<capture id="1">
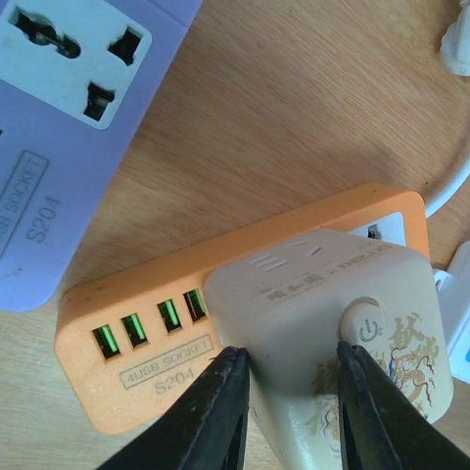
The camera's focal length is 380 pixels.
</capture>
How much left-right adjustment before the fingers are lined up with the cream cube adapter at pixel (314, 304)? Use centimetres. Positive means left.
-0.5
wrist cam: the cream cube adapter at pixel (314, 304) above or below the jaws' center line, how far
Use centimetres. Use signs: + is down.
-1.6
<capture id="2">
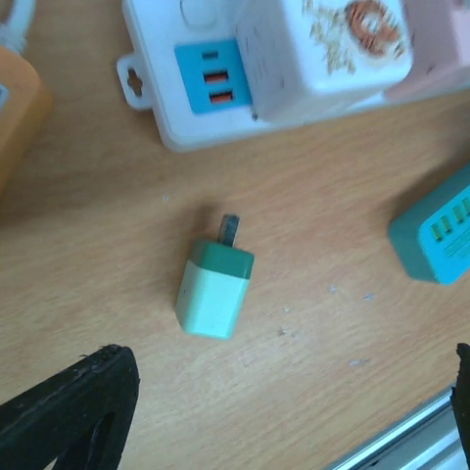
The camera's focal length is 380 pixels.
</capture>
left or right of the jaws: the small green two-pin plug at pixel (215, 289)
left
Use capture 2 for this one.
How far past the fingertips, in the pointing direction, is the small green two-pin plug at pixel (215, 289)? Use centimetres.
7.9
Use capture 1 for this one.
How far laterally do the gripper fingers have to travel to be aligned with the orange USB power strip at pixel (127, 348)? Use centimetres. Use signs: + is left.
+5.7
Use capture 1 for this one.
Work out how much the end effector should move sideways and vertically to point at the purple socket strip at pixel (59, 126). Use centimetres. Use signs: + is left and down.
+6.8, -5.1
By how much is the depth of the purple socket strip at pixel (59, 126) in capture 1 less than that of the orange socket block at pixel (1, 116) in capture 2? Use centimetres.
4.5
